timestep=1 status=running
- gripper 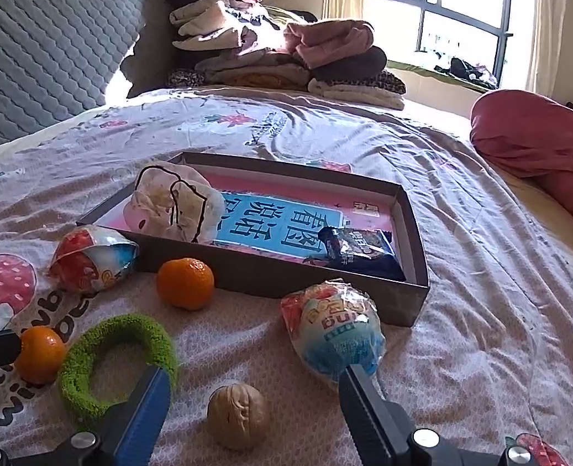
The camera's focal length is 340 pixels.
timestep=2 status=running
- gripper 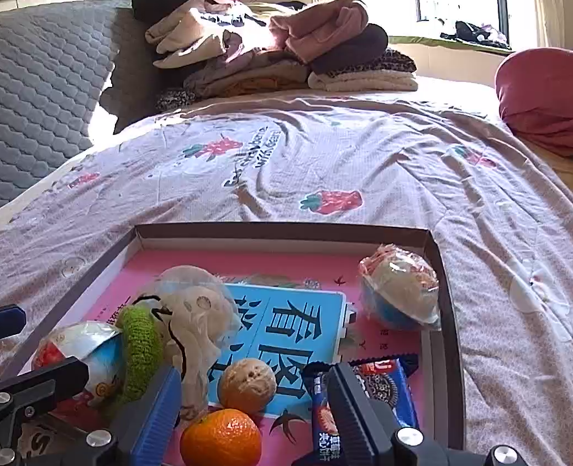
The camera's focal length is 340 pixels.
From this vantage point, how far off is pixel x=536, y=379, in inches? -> Somewhere near 6.5 inches.
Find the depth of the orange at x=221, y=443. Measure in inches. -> 5.1 inches from the camera.
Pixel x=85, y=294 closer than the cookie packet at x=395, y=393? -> Nope.
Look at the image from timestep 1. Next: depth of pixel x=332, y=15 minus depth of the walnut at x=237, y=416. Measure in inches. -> It's 83.4 inches deeper.
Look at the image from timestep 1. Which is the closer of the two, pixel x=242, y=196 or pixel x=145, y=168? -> Pixel x=145, y=168 is in front.
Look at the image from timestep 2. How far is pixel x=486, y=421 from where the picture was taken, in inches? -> Depth: 6.0 inches.
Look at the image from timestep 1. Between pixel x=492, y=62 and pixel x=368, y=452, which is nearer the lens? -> Going with pixel x=368, y=452.
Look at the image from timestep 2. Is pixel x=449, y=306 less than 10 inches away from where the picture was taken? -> Yep.
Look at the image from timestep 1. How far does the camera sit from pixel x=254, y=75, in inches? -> Approximately 51.0 inches.
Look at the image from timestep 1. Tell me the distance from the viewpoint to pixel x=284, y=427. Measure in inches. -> That's 6.3 inches.
